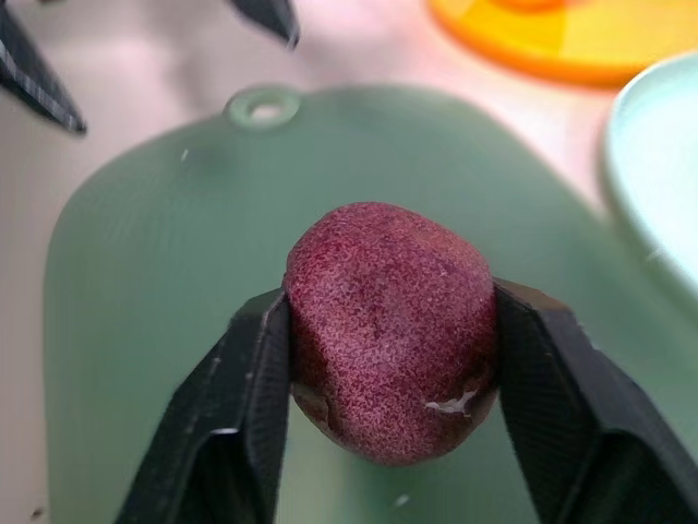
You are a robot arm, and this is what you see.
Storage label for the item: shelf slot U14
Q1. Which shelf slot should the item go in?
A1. Slot U14

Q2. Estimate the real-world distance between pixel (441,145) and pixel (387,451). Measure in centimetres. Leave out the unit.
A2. 15.8

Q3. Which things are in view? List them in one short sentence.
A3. There is a round dark red object, black gripper fingers, a green mat or board, a pale blue-green dish and part of an orange item.

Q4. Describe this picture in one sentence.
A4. A black gripper holds a rounded, speckled dark red object above a green mat, with parts of a pale dish and an orange item blurred behind it.

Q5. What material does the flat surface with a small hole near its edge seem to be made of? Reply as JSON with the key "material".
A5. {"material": "plastic"}

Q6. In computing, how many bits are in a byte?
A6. Eight bits

